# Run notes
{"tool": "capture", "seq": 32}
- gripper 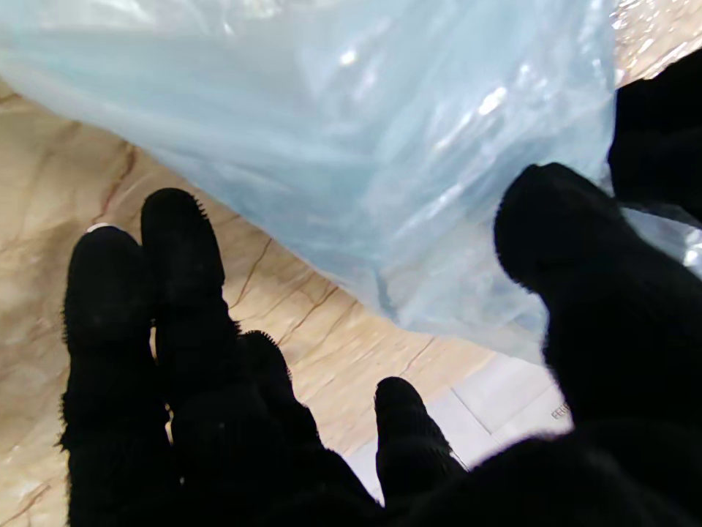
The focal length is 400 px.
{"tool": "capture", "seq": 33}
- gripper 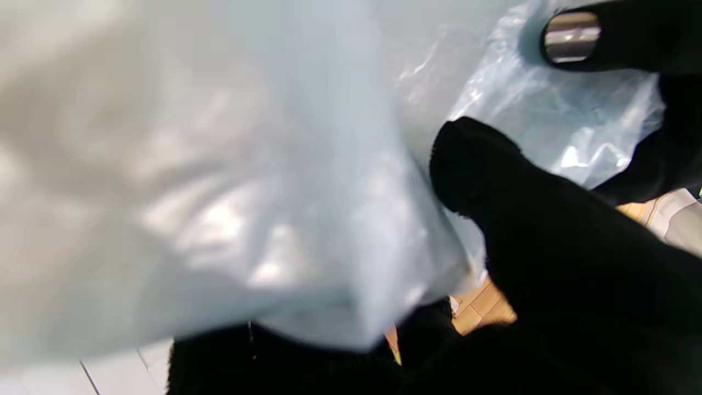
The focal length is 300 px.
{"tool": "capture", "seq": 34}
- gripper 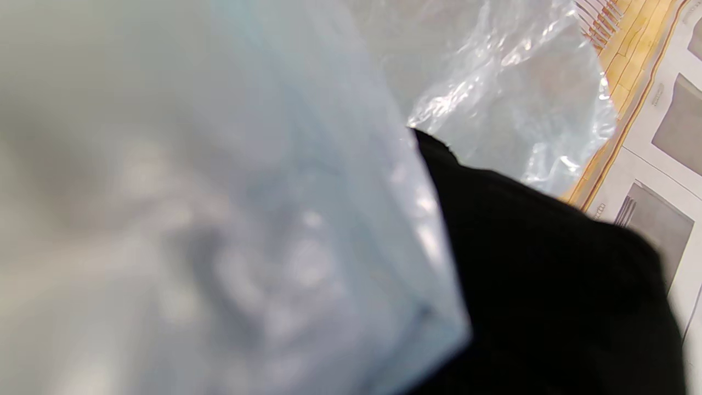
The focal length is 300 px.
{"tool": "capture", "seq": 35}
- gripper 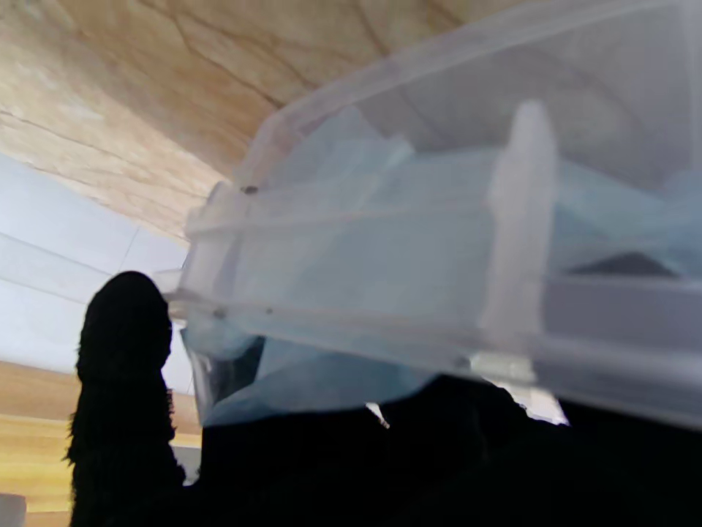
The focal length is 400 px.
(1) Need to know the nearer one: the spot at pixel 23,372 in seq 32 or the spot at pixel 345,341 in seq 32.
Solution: spot at pixel 23,372 in seq 32
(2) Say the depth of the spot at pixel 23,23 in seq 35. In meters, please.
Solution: 0.111
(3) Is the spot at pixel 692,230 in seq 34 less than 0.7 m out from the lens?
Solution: yep
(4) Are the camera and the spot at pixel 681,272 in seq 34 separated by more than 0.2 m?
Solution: yep
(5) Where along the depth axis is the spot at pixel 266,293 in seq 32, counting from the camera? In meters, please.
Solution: 0.184
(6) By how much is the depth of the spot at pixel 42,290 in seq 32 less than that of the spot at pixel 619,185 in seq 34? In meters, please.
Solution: 0.340
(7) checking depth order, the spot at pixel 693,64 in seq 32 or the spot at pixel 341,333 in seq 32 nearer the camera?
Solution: spot at pixel 693,64 in seq 32
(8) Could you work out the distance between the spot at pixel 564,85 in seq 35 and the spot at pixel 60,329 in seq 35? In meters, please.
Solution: 0.329
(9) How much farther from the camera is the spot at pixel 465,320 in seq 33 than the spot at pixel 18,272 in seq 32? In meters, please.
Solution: 0.417
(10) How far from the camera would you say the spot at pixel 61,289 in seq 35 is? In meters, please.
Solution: 0.271
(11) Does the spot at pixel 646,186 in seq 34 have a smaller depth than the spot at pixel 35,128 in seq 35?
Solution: nope
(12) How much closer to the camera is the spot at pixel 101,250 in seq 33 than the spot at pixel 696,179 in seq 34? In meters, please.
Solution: 0.345
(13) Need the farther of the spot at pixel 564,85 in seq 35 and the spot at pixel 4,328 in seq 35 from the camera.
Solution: spot at pixel 4,328 in seq 35
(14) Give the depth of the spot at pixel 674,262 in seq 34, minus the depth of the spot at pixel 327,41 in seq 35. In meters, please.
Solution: 0.328
